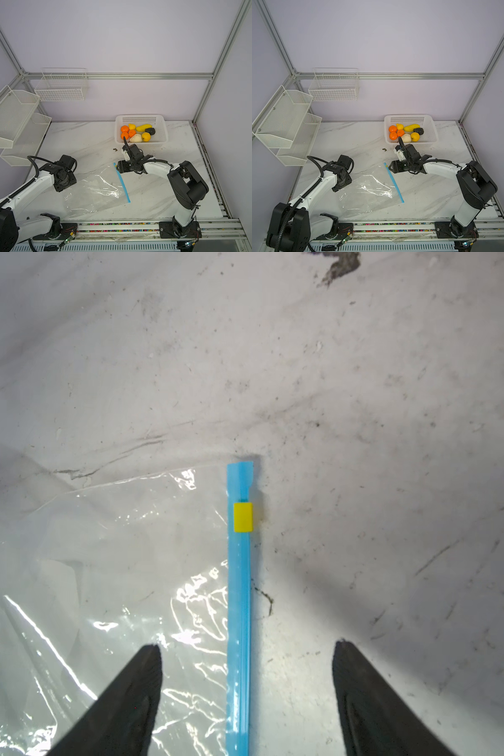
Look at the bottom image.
[INFO] approach-axis distance from fingertips to the zipper seen at (238, 601): 4.4 cm
